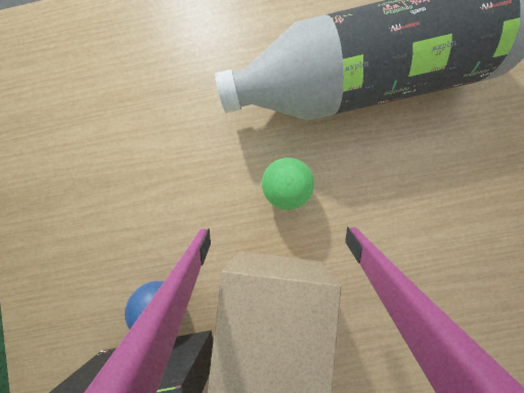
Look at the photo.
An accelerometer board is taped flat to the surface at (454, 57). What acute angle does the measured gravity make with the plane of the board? roughly 43 deg
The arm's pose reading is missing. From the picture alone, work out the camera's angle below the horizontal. roughly 85 deg
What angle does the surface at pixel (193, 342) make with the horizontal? roughly 90 deg
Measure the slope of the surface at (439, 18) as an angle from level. roughly 5 deg
